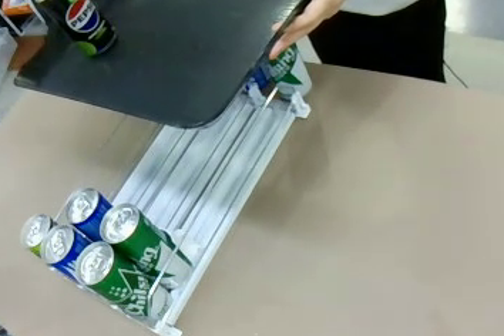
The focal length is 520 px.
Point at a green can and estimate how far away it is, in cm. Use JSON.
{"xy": [107, 272], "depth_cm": 53.4}
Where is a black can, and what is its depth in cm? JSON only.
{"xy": [79, 16], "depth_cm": 60.6}
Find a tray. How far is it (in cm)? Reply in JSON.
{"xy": [192, 19], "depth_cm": 64.2}
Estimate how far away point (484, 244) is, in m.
0.545
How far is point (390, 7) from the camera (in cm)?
84.5
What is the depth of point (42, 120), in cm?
101.2
